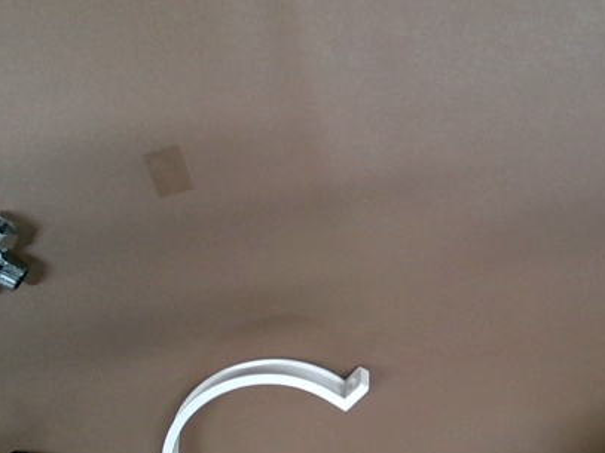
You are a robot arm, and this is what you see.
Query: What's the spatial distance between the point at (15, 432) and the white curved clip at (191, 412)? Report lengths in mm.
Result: ~137 mm
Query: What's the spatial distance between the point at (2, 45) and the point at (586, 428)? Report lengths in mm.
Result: ~476 mm
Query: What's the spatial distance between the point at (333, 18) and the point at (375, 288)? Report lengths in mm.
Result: ~173 mm
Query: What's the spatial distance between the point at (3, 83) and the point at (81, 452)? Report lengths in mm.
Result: ~262 mm
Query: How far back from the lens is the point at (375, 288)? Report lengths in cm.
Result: That's 39.2 cm.
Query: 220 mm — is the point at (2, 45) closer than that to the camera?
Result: nope
